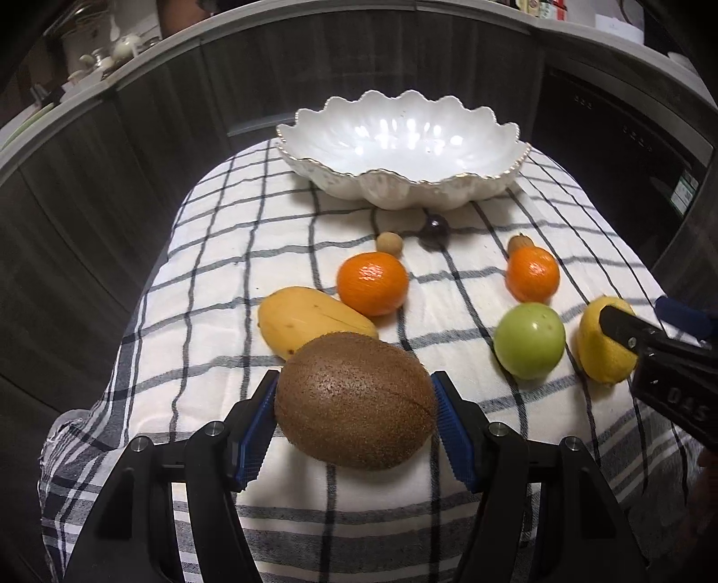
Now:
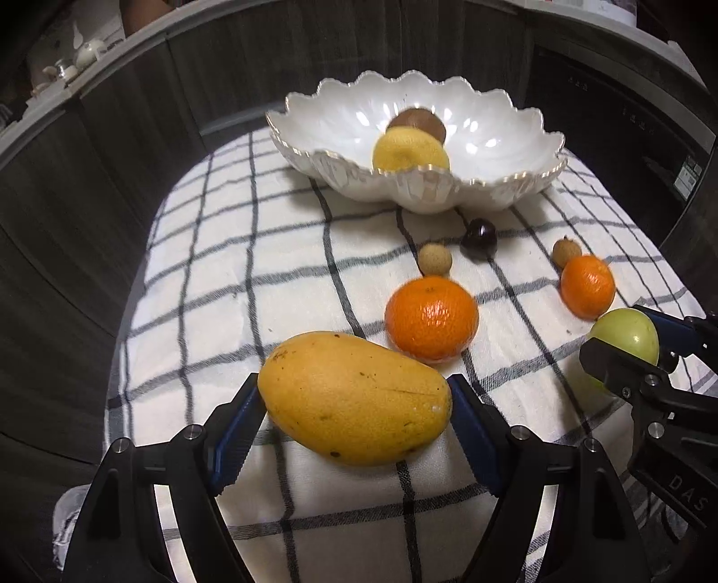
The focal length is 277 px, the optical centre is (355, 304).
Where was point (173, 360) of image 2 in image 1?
[182, 306]
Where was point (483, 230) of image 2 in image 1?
[434, 223]
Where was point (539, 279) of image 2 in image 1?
[488, 267]
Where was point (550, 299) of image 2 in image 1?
[495, 285]
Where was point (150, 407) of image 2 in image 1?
[156, 341]
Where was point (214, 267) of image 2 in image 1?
[224, 243]
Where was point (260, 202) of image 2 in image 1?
[267, 197]
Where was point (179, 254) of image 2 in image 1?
[198, 232]
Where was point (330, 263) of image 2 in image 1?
[310, 244]
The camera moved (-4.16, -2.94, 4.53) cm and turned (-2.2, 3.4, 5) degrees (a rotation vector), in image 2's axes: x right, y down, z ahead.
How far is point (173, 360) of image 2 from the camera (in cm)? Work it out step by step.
In image 1: (182, 306)
Lens distortion: too large to triangulate
Estimated depth ≈ 15.5 cm
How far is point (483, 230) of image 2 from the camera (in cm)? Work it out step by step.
In image 1: (434, 223)
Lens distortion: too large to triangulate
Estimated depth ≈ 17.2 cm
